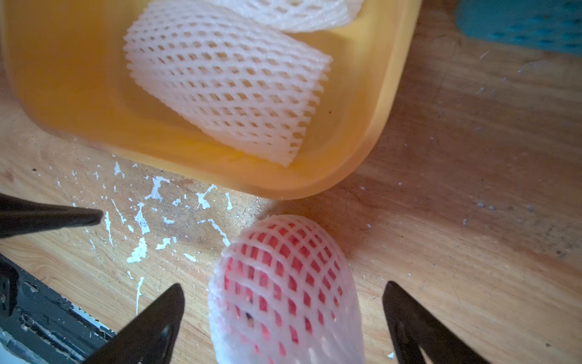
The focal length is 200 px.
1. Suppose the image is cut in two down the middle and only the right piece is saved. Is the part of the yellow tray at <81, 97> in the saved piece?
no
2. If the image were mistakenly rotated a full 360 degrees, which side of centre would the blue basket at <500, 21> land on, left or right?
right
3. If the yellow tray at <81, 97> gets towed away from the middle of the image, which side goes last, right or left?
right
